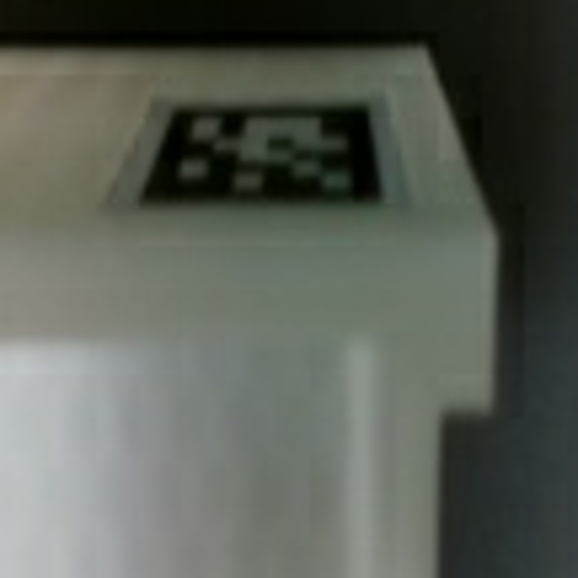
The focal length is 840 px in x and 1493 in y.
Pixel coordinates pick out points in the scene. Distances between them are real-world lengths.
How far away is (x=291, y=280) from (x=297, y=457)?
50 millimetres

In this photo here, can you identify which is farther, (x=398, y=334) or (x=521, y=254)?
(x=521, y=254)

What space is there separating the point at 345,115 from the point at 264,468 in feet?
0.118

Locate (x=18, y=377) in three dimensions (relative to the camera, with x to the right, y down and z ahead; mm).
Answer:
(-34, 6, 109)

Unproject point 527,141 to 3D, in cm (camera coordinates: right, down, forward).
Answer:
(2.9, -1.0, 10.3)

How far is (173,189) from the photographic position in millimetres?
70

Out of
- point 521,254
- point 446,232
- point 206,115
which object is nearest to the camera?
point 446,232

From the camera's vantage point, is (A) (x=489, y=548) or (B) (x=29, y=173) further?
(A) (x=489, y=548)

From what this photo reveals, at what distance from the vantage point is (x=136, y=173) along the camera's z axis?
0.072 meters

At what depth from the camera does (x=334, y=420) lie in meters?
0.109

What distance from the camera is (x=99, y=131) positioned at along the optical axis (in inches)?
3.18

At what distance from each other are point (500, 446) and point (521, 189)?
0.064 feet

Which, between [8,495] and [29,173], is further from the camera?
[8,495]

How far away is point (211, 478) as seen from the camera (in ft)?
0.363

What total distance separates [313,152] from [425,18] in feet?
0.101

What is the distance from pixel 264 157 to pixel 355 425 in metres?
0.039

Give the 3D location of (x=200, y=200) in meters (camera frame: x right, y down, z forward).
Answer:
(-0.007, -0.004, 0.068)

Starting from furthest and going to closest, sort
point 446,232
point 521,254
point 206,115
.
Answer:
point 521,254, point 206,115, point 446,232

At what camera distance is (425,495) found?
0.207ft

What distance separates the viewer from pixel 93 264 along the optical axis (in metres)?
0.062

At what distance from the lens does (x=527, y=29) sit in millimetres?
101

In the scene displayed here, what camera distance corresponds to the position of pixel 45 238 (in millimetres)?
62

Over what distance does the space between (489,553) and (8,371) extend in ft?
0.211
